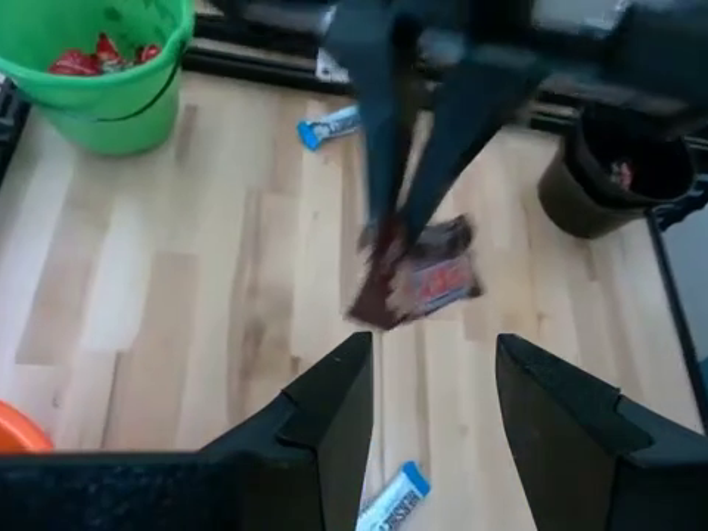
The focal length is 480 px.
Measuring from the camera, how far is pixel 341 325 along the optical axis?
467 millimetres

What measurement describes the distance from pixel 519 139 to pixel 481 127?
50.9 cm

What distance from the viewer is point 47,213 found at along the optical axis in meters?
0.461

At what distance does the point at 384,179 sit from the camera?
6.85 inches

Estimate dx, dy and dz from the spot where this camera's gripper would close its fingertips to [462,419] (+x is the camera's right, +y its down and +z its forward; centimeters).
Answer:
(8.5, 12.8, 34.1)

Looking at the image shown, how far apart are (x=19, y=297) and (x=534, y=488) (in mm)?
466

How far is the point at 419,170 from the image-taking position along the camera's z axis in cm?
16.8

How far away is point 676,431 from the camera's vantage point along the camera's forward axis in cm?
6.0

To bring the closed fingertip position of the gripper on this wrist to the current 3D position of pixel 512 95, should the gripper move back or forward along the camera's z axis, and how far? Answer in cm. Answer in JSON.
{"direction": "forward", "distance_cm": 4.0}

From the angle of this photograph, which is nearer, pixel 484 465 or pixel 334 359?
pixel 334 359

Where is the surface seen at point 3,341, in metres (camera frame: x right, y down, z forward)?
(-0.283, 0.062, 0.409)

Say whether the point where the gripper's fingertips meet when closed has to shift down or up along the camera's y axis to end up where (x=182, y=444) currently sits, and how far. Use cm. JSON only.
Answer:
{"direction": "down", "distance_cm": 12.7}

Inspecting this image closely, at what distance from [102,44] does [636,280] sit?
0.637 metres

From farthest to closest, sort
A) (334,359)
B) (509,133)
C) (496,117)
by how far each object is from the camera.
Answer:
1. (509,133)
2. (496,117)
3. (334,359)

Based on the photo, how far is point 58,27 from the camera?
468 mm

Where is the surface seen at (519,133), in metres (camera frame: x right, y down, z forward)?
(0.222, -0.176, 0.621)

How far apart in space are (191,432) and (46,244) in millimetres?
216

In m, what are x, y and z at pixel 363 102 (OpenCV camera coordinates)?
(0.004, -0.057, 0.168)

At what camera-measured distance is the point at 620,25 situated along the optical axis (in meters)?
0.131

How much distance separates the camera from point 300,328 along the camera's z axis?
1.504 feet

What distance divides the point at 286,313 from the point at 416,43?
1.080 ft

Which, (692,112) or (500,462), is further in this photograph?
(500,462)

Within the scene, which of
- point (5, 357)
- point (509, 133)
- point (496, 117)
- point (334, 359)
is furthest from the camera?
point (509, 133)

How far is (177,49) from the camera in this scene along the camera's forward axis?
401 mm

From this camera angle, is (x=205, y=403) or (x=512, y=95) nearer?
(x=512, y=95)

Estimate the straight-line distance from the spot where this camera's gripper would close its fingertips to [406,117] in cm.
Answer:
10.3

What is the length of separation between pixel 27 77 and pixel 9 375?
22.9 cm
